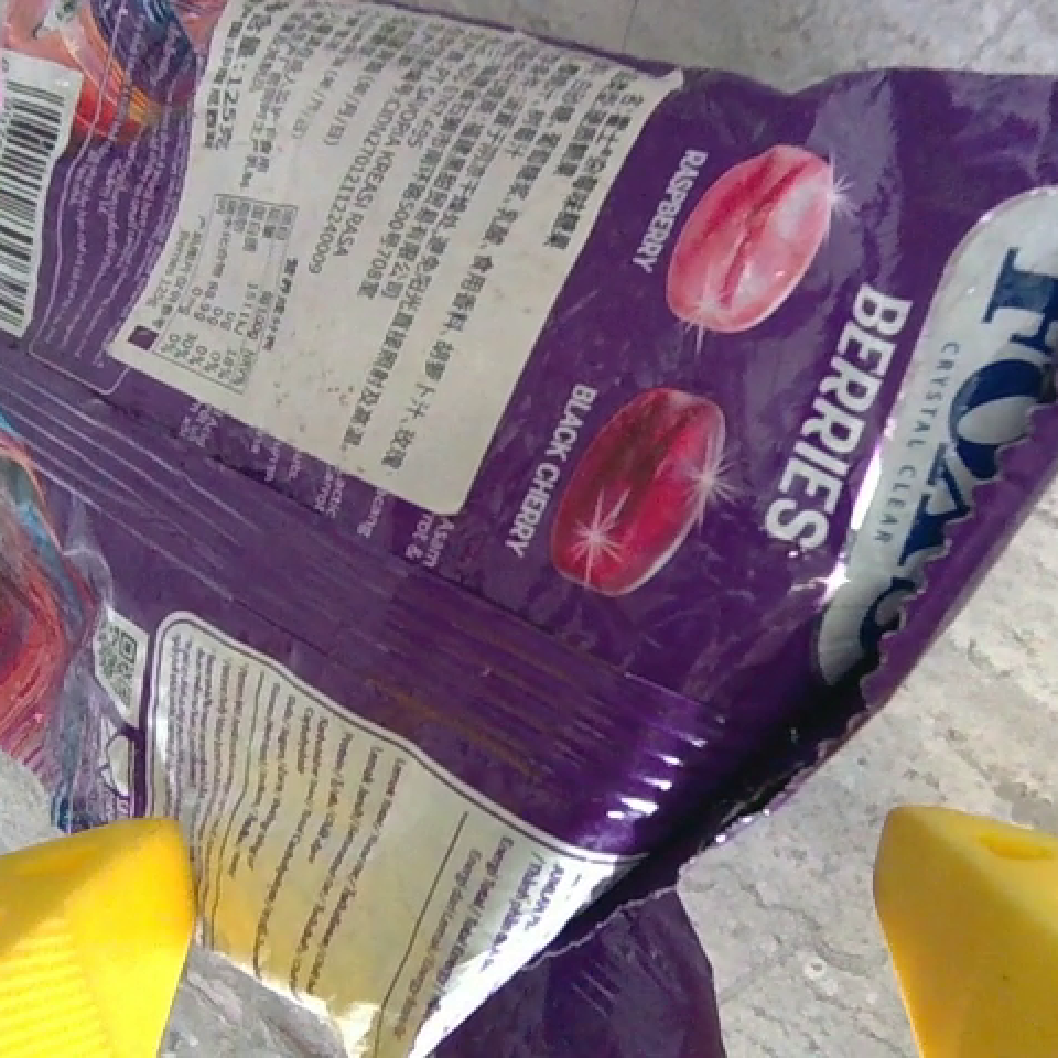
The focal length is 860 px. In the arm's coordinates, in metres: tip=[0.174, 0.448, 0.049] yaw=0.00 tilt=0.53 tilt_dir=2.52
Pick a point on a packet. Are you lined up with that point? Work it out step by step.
Packet: pixel (466, 428)
Where the gripper would land: (535, 855)
Offset right in the picture ≈ 0.000 m
Offset up in the picture ≈ 0.046 m
Picture right, in the arm's axes = (cos(yaw), sin(yaw)) = (cos(0.00), sin(0.00)) = (1.000, 0.000)
Picture up, in the arm's axes = (-sin(yaw), cos(yaw)) = (0.000, 1.000)
Move = offset right · picture right + offset up · picture up = 0.000 · (1.000, 0.000) + 0.046 · (0.000, 1.000) = (0.000, 0.046) m
Target = tip + move = (0.174, 0.448) + (0.000, 0.046) = (0.174, 0.494) m
Distance to move = √(0.000² + 0.046²) = 0.046 m
Lined up (within 0.02 m)? 0.046 ≥ 0.02, so no
